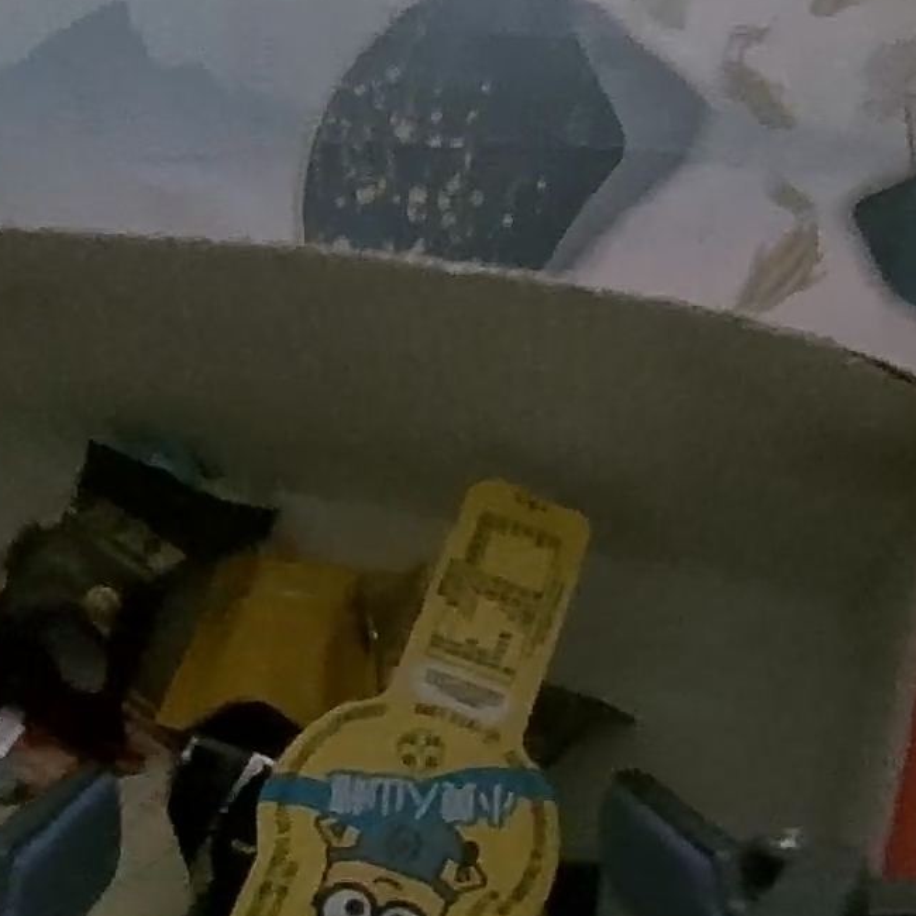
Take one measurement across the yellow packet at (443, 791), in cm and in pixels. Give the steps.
True size ≈ 5.0 cm
Opposite edges: (287, 750), (557, 821)
Size in pixels = √((557 − 287)² + (821 − 750)²) = 279 px
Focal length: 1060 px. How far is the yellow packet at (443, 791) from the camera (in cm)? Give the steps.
Depth = focal length × true size ÷ size in pixels = 1060 × 5.0 ÷ 279 = 19.0 cm
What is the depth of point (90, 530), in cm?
25.2
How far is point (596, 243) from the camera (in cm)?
29.9
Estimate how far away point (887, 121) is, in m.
0.29
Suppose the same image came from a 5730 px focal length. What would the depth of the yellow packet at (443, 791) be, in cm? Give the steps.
Depth = focal length × true size ÷ size in pixels = 5730 × 5.0 ÷ 279 = 102.7 cm
